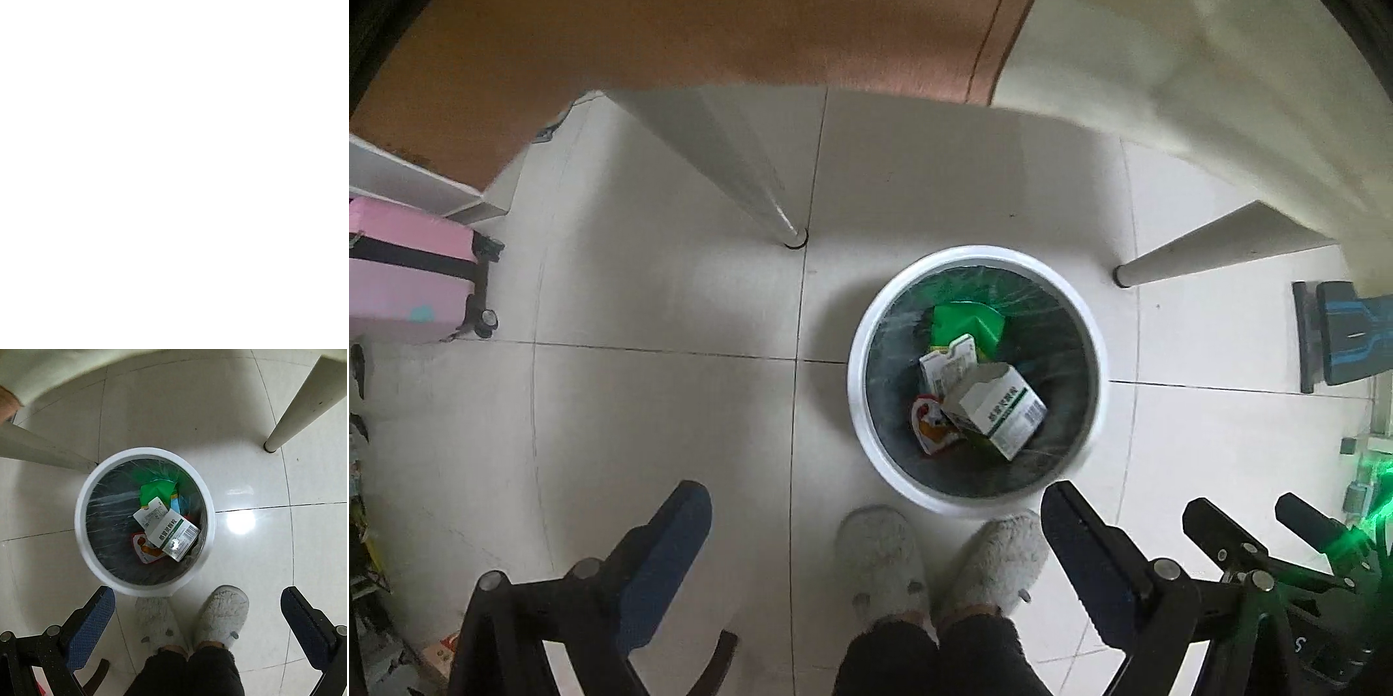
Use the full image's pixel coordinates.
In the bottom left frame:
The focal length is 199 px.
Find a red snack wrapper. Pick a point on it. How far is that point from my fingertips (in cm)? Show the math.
Where the fingertips would meet: at (198, 585), depth ≈ 12.9 cm
Red snack wrapper: at (146, 551), depth ≈ 41.9 cm
Forward = object depth − fingertip depth = 41.9 − 12.9 = 29.0 cm
Right of the fingertips ≈ -11.0 cm
Down from the fingertips ≈ 0.6 cm
Straight-line distance = √(forward² + right² + down²) = √(29.0² + (-11.0)² + 0.6²) = 31.0 cm
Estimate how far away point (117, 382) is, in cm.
51.5
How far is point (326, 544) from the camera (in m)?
0.52
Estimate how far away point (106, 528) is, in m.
0.36
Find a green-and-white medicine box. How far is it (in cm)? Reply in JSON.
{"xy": [175, 536], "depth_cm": 34.4}
